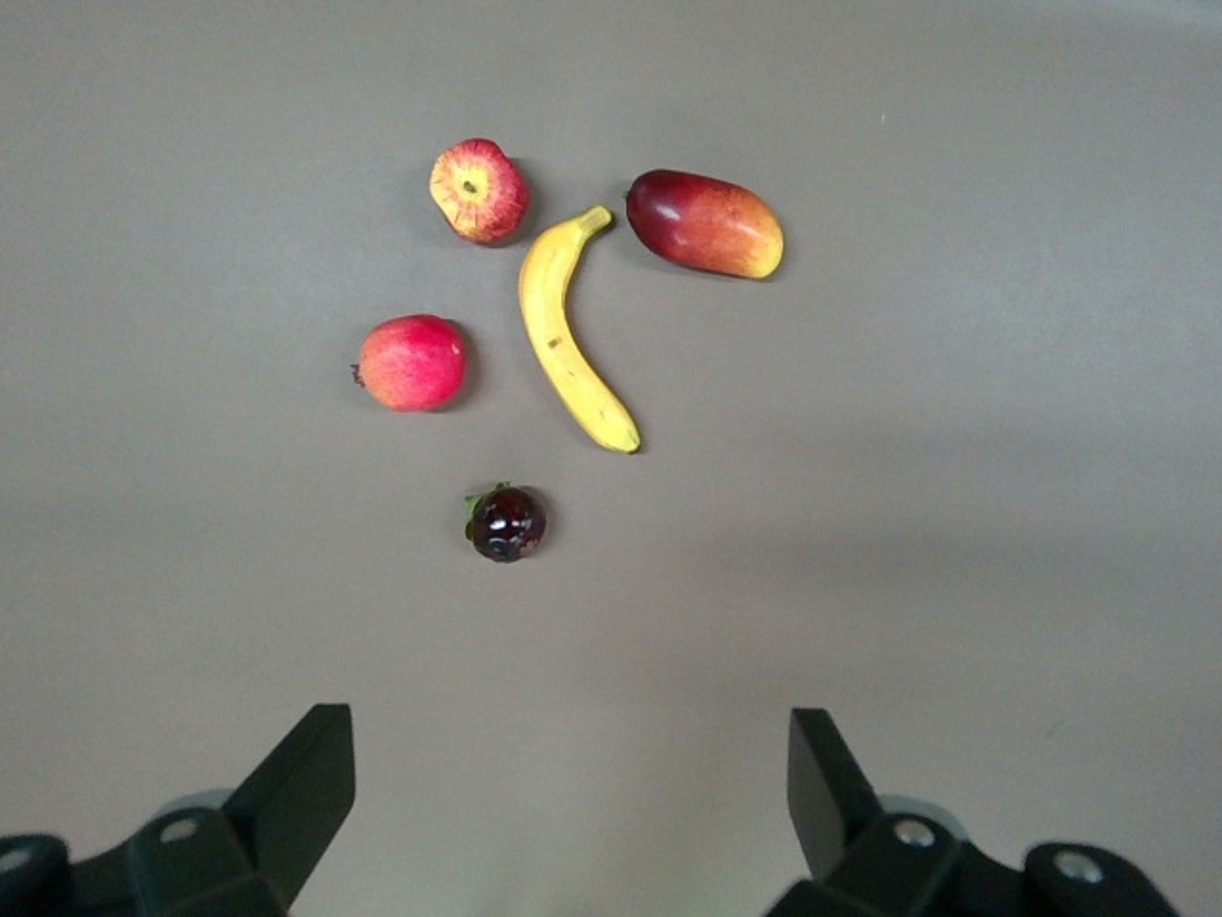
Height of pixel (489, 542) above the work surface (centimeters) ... 5.0
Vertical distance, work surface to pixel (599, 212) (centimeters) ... 2.3
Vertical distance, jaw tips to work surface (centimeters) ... 45.6
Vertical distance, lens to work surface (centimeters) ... 60.7
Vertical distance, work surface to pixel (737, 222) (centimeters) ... 5.2
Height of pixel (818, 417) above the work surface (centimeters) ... 0.0
